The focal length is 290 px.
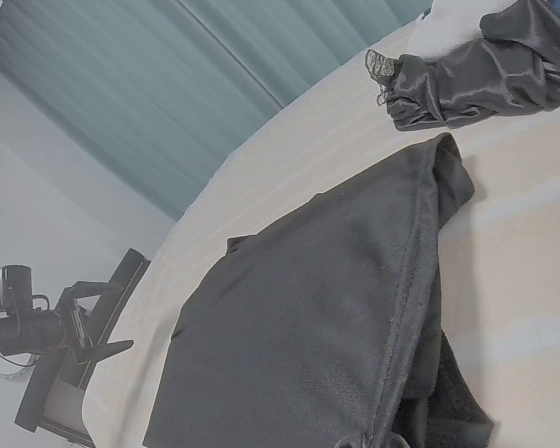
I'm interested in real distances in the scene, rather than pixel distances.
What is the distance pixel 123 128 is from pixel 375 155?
242.0cm

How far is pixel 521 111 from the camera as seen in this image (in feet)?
0.517

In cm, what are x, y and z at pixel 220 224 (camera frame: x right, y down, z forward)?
(-12.3, -0.2, 61.5)

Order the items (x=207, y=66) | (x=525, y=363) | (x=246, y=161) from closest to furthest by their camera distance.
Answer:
1. (x=525, y=363)
2. (x=246, y=161)
3. (x=207, y=66)

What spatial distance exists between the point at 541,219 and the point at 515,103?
112 mm

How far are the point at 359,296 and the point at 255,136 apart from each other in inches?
52.58

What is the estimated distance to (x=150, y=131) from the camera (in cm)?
213.7

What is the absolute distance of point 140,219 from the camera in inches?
102.43

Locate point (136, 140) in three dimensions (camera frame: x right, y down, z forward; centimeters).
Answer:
(-111.6, -66.5, 223.1)

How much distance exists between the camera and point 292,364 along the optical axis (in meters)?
0.144

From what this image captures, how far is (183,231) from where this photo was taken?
3.248 ft

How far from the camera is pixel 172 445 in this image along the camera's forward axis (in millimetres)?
197

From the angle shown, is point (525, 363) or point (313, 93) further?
point (313, 93)

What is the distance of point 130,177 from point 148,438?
2680 millimetres

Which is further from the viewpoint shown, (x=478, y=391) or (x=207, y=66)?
(x=207, y=66)

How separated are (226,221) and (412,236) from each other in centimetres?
47.8

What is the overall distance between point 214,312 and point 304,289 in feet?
0.414

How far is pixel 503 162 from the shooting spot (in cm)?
14.6

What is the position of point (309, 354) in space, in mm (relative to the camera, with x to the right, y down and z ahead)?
(13, 67, 138)

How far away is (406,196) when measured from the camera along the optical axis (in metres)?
0.152

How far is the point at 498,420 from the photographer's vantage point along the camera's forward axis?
0.064m

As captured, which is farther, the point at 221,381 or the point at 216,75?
the point at 216,75

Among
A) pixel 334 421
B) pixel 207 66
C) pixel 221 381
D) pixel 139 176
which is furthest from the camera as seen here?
pixel 139 176
